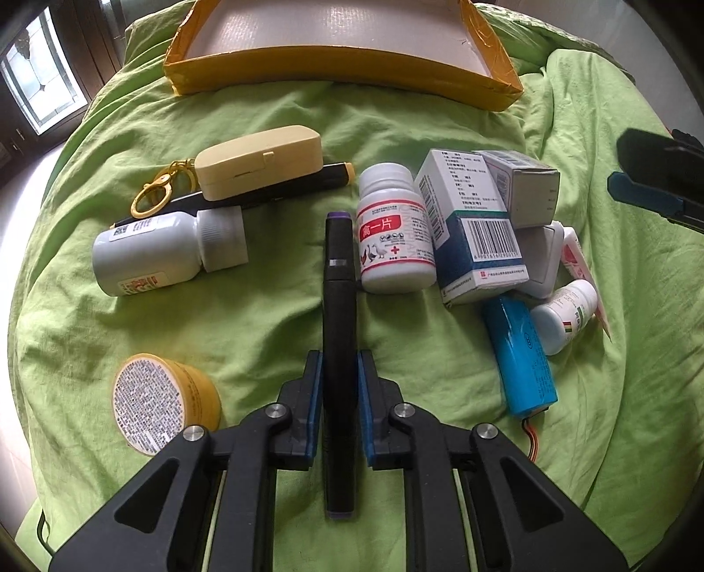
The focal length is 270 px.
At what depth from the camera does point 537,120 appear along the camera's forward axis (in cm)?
19.2

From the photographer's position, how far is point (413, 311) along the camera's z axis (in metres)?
0.125

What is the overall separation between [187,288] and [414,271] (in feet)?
0.338

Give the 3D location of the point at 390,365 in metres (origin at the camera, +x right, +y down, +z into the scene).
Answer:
(0.022, 0.033, 0.114)

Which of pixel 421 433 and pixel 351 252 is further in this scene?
pixel 351 252

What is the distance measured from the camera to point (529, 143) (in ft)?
0.634

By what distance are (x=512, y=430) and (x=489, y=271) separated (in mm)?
86

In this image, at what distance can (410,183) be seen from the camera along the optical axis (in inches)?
4.80

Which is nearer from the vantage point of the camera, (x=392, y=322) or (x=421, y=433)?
(x=421, y=433)

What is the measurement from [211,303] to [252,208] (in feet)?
0.176

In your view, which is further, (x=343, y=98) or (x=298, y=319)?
(x=343, y=98)

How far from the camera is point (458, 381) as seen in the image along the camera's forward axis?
0.110m

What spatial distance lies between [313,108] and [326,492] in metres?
0.215

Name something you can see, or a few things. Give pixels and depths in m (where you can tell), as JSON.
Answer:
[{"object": "green bedsheet", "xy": [264, 317], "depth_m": 0.112}, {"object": "white floor", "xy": [612, 26]}, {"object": "red label", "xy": [380, 226], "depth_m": 0.111}]

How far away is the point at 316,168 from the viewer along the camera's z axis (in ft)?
0.392

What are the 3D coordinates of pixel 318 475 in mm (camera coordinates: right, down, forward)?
(-9, 79, 95)

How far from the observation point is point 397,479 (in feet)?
0.322

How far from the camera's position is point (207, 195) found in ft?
0.353
